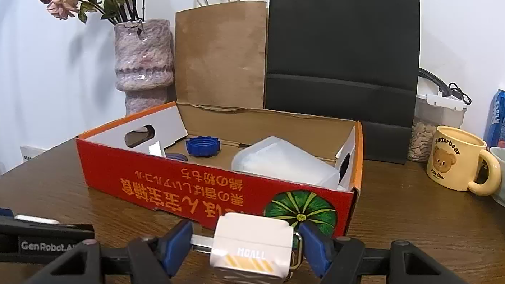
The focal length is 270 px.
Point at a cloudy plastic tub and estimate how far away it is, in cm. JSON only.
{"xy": [281, 163], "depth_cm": 23.7}
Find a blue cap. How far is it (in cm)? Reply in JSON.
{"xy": [203, 147], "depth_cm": 41.0}
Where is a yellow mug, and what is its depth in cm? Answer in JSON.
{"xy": [459, 158], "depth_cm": 30.0}
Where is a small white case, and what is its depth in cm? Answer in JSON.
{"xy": [251, 250], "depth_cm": 12.4}
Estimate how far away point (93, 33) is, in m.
0.627
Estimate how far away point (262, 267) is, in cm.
12.0
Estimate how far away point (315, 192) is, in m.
0.192
